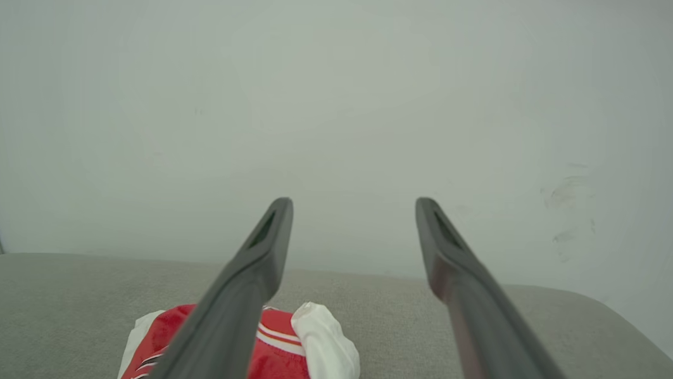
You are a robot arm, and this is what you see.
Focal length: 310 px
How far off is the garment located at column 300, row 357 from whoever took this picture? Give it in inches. 10.2
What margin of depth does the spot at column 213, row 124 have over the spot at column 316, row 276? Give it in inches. 6.3
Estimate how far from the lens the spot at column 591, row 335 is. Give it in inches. 14.0
